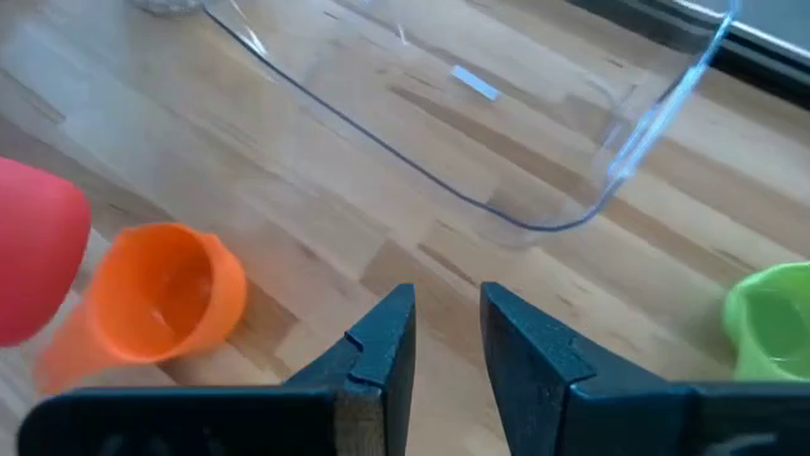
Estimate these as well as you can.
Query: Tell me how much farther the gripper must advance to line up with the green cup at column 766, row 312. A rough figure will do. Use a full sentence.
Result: The forward distance from the fingertips along the tool axis to the green cup at column 766, row 312 is 12 cm.
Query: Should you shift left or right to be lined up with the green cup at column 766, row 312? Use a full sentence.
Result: The lateral correction needed for the green cup at column 766, row 312 is to the right.
